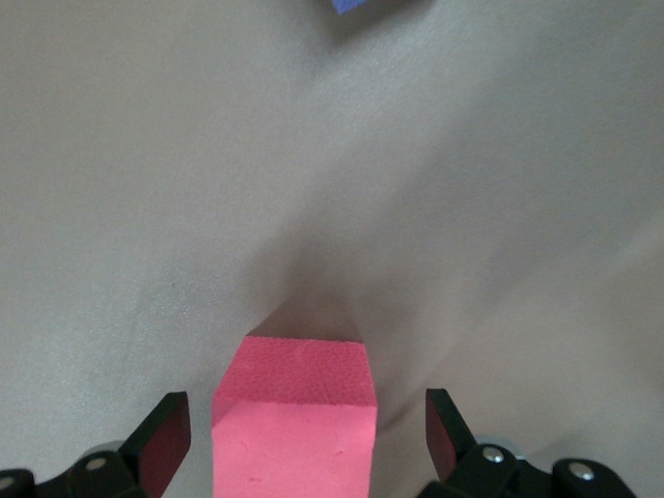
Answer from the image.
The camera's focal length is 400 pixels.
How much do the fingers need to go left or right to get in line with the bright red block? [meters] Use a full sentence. The sideways correction needed to align the end effector with the bright red block is 0.004 m to the left.
